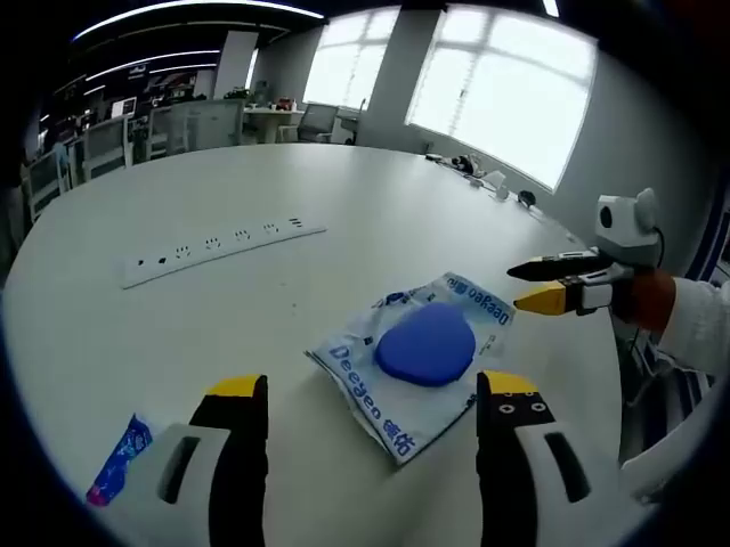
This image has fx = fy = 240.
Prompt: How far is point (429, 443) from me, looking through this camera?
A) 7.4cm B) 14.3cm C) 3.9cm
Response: B) 14.3cm

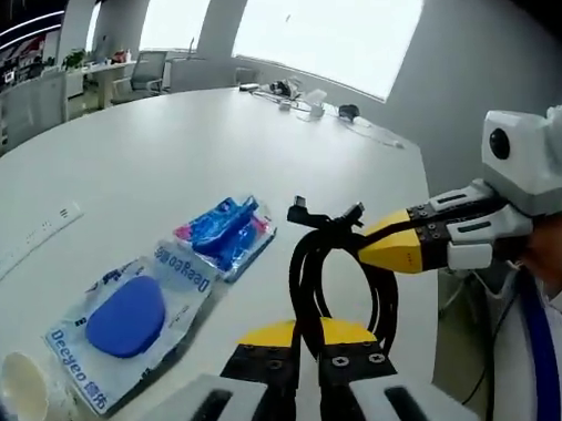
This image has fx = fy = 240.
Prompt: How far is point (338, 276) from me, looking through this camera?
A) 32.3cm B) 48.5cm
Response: A) 32.3cm

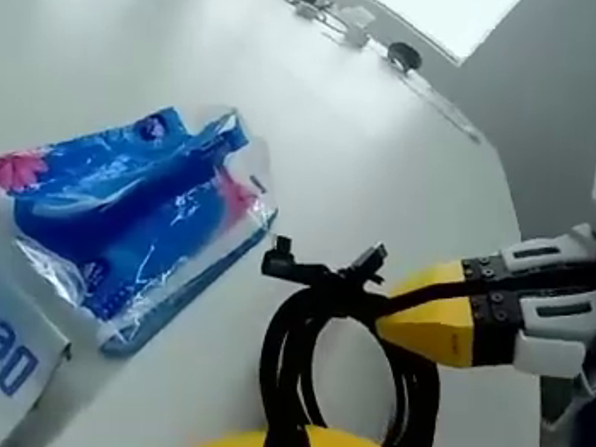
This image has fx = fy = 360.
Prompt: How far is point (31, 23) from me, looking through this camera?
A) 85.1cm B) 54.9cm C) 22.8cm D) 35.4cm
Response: C) 22.8cm

